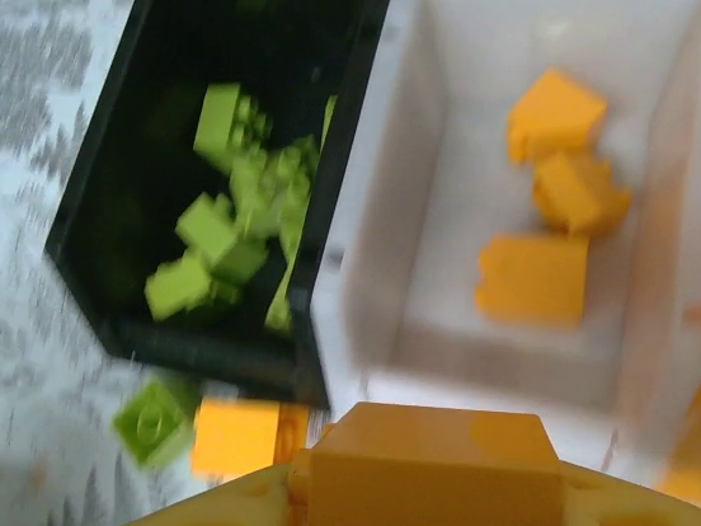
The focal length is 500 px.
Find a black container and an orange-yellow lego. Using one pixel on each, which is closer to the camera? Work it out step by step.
Black container: at (297, 50), depth ≈ 24.6 cm
Orange-yellow lego: at (560, 114), depth ≈ 21.0 cm
Comparison: 21.0 < 24.6
Closer: orange-yellow lego
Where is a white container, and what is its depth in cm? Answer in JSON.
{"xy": [429, 189], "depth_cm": 24.9}
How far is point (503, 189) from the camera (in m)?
0.241
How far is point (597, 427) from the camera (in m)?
0.169
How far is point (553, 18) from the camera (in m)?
0.191
